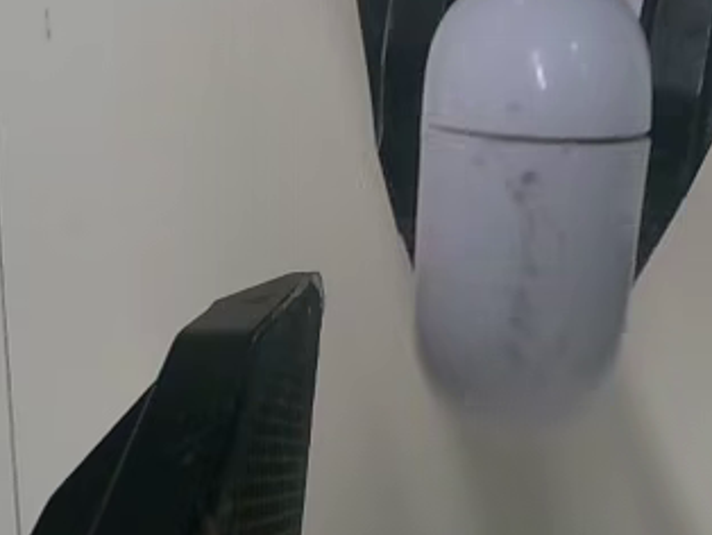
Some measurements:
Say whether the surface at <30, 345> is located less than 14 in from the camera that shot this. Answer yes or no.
yes
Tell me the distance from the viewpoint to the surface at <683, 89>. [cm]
roughly 9.3 cm
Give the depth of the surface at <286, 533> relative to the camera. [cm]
roughly 8.2 cm
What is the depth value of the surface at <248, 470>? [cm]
roughly 7.1 cm
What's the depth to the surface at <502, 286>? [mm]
roughly 84 mm
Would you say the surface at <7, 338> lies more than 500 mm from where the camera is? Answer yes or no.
no
